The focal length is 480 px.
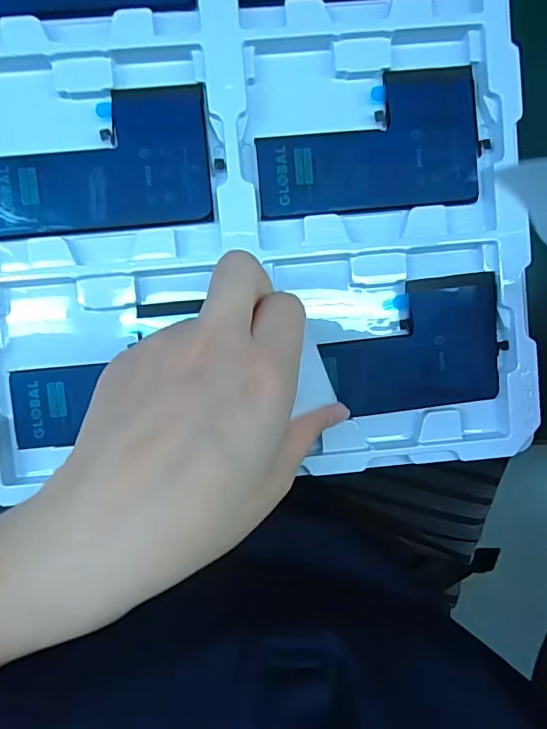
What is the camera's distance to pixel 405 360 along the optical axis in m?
0.243

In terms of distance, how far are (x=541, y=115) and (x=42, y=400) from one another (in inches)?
17.88

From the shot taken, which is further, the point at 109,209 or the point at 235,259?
the point at 109,209

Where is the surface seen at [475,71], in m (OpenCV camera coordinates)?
(0.100, -0.145, 0.239)

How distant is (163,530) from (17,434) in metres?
0.123

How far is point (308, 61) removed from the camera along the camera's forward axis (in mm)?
238

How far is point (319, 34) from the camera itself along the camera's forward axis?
0.232 metres

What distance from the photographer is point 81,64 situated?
0.231 meters

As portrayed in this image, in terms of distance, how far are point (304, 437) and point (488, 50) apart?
0.205 m

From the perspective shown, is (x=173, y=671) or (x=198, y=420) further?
(x=173, y=671)

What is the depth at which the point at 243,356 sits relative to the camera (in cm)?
17.6

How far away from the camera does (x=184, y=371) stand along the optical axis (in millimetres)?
176

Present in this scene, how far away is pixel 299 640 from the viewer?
0.687ft

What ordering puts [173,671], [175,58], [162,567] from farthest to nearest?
[175,58], [173,671], [162,567]

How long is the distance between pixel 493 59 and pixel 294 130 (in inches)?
3.98

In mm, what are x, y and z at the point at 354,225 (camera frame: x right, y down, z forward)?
(40, -69, 241)

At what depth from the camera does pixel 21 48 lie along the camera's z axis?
0.229 metres

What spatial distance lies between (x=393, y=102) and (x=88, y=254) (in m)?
0.168

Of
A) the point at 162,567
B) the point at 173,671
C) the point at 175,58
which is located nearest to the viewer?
the point at 162,567

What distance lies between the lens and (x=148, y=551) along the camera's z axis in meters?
0.160

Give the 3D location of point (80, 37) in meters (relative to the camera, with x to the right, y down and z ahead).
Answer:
(-0.091, -0.154, 0.231)

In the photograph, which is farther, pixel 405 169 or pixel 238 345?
pixel 405 169

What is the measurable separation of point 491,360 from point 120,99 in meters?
0.223
